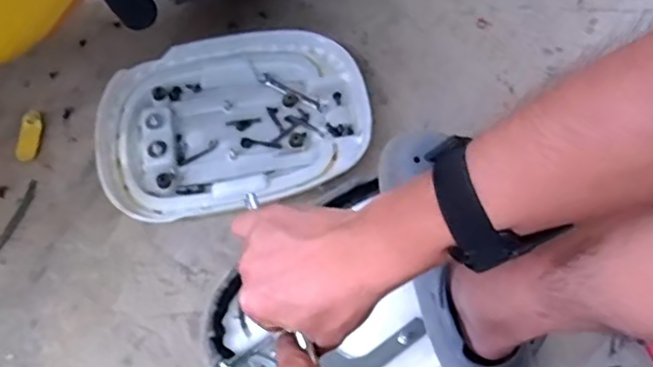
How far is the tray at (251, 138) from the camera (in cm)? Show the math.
Edge pixels: (95, 149), (369, 95)
Physical size ≈ 38.0 cm
Size in pixels = sqrt((369 - 95)^2 + (149 - 95)^2) = 279 px
Focal length ≈ 630 px
Distance = focal length * physical size / size in pixels = 630 * 38.0 / 279 = 85.8 cm
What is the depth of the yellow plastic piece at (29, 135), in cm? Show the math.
Edge pixels: (35, 110), (24, 161)
Physical size ≈ 7.4 cm
Size in pixels = sqrt((35 - 24)^2 + (161 - 110)^2) = 52 px
Distance = focal length * physical size / size in pixels = 630 * 7.4 / 52 = 89.7 cm
